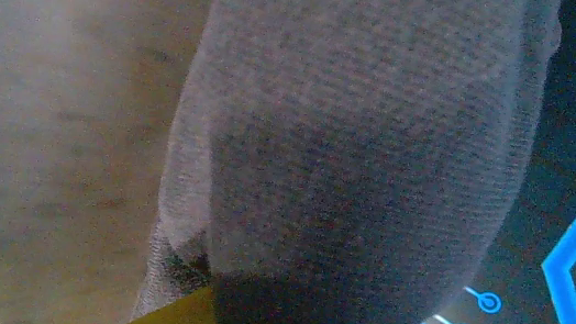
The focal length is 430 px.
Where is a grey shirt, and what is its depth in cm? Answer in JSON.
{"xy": [356, 121], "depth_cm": 6.0}
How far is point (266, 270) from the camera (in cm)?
6.3
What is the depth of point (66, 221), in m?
0.063
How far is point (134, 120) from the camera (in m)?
0.064
